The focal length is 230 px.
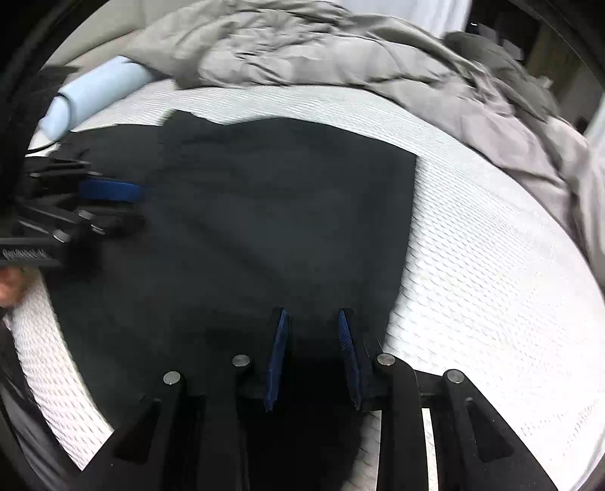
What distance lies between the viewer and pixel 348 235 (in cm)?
15.9

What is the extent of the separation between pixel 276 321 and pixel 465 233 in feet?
0.58

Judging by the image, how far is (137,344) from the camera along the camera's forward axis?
3.97 inches

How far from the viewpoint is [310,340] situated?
0.389 feet

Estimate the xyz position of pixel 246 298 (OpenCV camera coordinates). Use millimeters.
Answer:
(-36, 23, 128)

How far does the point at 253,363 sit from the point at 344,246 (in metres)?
0.10

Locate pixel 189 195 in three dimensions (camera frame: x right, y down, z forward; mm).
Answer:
(-98, -51, 166)

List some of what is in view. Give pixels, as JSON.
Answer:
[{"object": "duvet", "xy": [340, 57]}]

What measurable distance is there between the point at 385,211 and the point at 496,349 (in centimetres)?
13.9

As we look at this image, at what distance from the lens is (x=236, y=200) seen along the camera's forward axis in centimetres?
16.7

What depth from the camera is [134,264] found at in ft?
0.42

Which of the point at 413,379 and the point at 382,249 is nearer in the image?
the point at 413,379

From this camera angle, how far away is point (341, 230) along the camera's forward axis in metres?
0.16

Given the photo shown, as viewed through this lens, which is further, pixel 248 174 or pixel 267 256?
pixel 248 174

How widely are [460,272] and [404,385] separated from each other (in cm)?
12.7

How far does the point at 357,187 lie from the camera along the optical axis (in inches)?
7.43

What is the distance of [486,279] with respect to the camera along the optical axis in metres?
0.15

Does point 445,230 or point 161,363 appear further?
point 445,230
